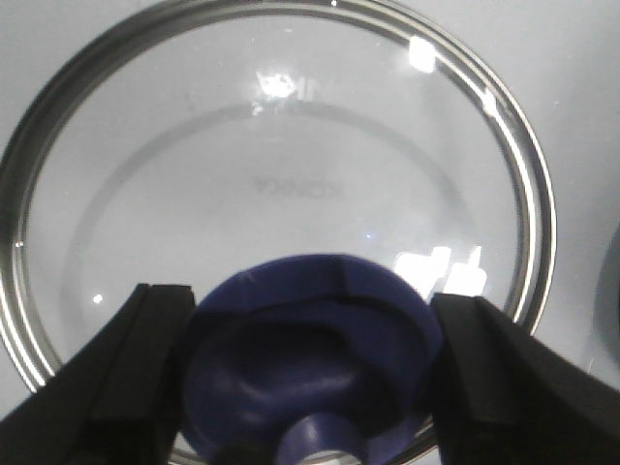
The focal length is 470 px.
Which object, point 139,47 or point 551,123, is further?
point 551,123

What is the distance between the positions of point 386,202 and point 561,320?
3.85 inches

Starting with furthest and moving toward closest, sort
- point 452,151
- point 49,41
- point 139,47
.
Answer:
point 452,151 > point 49,41 > point 139,47

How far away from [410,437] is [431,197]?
4.47 inches

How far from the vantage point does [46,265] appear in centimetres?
18.4

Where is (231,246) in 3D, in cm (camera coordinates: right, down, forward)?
(-3.2, 1.4, 19.2)

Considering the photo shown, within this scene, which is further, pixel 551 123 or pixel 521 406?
pixel 551 123

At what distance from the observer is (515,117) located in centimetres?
14.0

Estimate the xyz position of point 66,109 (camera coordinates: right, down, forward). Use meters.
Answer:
(-0.068, -0.028, 0.134)

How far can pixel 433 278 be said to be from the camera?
20.2cm

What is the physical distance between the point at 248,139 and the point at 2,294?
0.094 meters

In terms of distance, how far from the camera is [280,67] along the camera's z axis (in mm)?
176

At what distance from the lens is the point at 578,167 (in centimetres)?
19.8

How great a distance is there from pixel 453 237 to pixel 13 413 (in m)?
0.167

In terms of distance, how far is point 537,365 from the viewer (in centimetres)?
8.0

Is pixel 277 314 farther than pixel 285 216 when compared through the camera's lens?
No

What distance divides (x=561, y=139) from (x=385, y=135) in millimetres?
73

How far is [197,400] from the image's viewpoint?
3.50 inches

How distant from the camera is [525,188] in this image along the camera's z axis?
0.482 feet

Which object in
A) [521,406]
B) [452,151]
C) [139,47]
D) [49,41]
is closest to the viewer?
[521,406]

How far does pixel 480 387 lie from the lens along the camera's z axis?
83 millimetres

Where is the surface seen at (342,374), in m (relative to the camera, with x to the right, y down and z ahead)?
(0.006, 0.031, 0.089)
